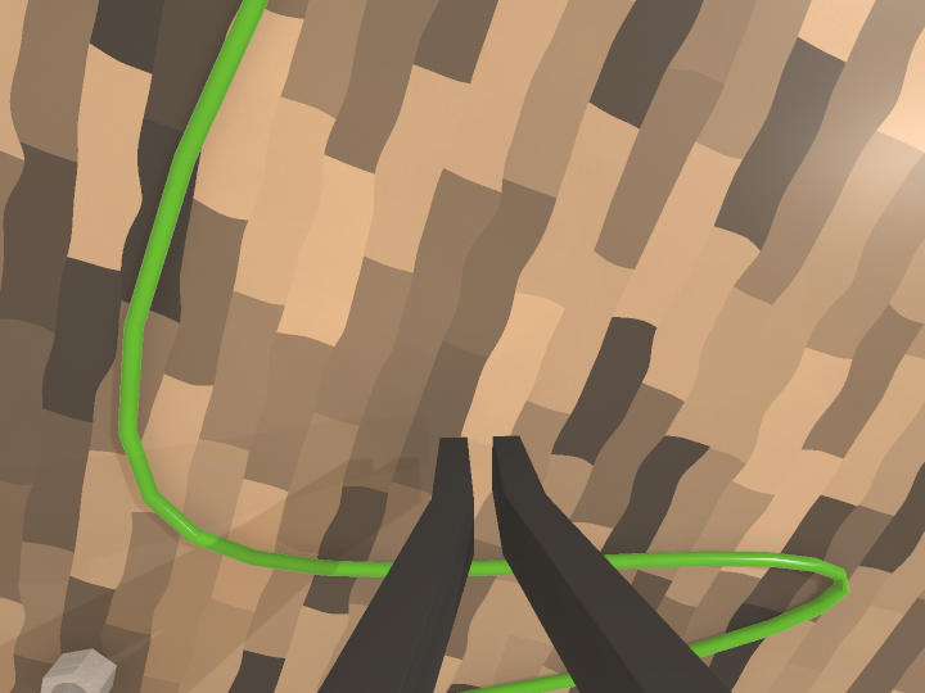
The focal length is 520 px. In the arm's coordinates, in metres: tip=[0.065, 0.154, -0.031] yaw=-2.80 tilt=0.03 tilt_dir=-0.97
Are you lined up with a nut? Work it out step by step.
Nut: pixel (81, 673)
Going straight down, the gripper lands at: (474, 425)
Offset right in the picture ≈ -0.138 m
Offset up in the picture ≈ -0.088 m
Picture right, in the arm's axes = (cos(yaw), sin(yaw)) = (cos(-2.80), sin(-2.80)) = (-0.942, -0.335)
Picture up, in the arm's axes = (-sin(yaw), cos(yaw)) = (0.335, -0.942)
Move = offset right × picture right + offset up × picture up = -0.138 × (-0.942, -0.335) + (-0.088) × (0.335, -0.942) = (0.101, 0.129) m
New position = tip + move = (0.065, 0.154) + (0.101, 0.129) = (0.166, 0.283) m
Length of the move = √(0.101² + 0.129²) = 0.164 m
Lined up (within 0.02 m)? 0.164 ≥ 0.02, so no
